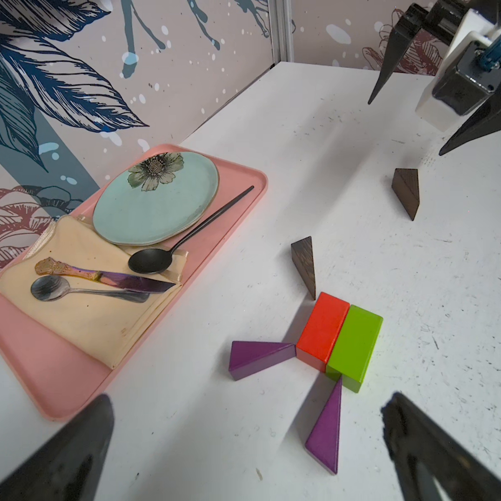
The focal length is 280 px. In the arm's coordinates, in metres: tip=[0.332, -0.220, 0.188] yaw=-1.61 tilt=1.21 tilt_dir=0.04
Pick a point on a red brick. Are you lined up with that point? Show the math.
Red brick: pixel (323, 330)
Spot straight below the gripper: (291, 469)
Error right in the picture ≈ 0.041 m
Error up in the picture ≈ 0.092 m
Picture right, in the arm's axes = (cos(yaw), sin(yaw)) = (cos(-1.61), sin(-1.61)) = (-0.039, -0.999)
Picture up, in the arm's axes = (-sin(yaw), cos(yaw)) = (0.999, -0.039)
Move = error right × picture right + error up × picture up = 0.041 × (-0.039, -0.999) + 0.092 × (0.999, -0.039) = (0.090, -0.045) m
Goal = tip + move = (0.332, -0.220) + (0.090, -0.045) = (0.422, -0.265) m
Distance to move = √(0.090² + (-0.045)²) = 0.101 m
Lined up (within 0.02 m)? 0.101 ≥ 0.02, so no
